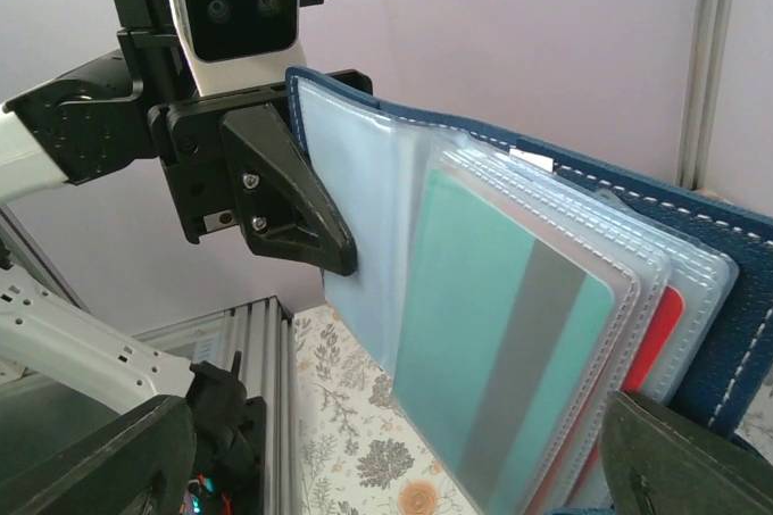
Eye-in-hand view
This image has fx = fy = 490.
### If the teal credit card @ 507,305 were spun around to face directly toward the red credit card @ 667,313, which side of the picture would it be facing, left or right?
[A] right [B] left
[A] right

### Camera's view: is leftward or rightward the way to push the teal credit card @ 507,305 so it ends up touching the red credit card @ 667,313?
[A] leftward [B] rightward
[B] rightward

